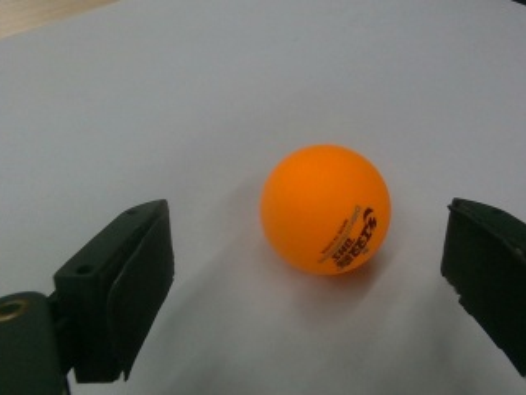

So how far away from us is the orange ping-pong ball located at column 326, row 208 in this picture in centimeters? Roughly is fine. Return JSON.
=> {"result_cm": 9}
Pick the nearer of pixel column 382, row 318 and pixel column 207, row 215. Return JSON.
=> {"result": "pixel column 382, row 318"}
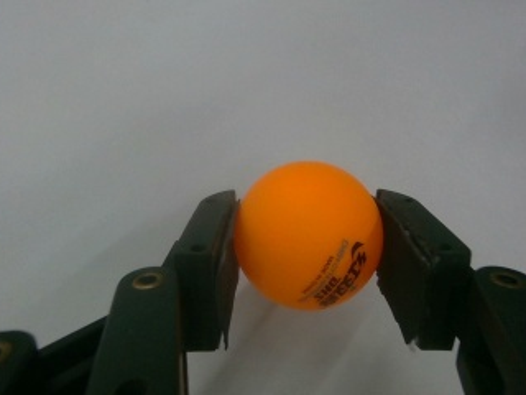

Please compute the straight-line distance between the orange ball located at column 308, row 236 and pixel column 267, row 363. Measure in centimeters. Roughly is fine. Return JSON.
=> {"result_cm": 7}
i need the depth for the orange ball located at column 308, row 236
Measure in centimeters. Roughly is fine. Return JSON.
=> {"result_cm": 7}
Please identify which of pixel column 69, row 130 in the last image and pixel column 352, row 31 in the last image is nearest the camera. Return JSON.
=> {"result": "pixel column 69, row 130 in the last image"}
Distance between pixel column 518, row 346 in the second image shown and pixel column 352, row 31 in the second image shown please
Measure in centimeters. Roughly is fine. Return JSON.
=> {"result_cm": 23}
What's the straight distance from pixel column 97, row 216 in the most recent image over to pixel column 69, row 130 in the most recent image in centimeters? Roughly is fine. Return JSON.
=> {"result_cm": 5}
